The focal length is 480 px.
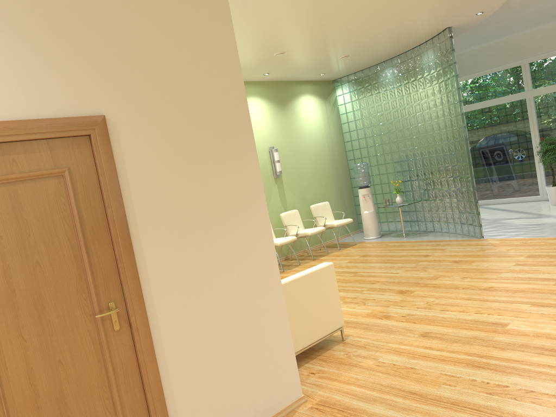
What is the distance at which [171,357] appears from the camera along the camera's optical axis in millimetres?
2768

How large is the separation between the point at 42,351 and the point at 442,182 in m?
7.52

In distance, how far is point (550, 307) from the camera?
14.3 ft

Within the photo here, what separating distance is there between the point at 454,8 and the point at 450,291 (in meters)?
3.77

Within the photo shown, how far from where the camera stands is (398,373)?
362 cm

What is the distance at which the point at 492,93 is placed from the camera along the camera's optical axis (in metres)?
10.6

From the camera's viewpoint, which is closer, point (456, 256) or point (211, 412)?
point (211, 412)

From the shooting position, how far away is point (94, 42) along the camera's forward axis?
259cm

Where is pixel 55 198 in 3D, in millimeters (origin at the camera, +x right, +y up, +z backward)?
(-1112, 50, -2403)

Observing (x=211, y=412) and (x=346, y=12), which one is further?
(x=346, y=12)

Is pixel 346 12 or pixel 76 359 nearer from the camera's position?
pixel 76 359

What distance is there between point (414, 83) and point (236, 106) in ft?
20.8

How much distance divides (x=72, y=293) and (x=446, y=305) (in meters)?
3.73

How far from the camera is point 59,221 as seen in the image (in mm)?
2410

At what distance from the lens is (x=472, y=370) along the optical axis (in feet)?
11.3

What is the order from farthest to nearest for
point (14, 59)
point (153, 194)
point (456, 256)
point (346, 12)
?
point (456, 256) > point (346, 12) > point (153, 194) > point (14, 59)

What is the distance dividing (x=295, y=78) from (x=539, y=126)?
5261 mm

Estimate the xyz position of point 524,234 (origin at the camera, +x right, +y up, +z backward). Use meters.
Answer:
(3.79, -0.40, -7.40)

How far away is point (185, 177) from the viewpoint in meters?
2.91

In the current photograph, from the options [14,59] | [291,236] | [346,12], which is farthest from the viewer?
[291,236]

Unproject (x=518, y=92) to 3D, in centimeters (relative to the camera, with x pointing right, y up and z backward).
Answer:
(512, 248, -1024)

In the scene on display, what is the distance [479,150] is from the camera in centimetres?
1107

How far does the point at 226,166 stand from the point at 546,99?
30.1 ft
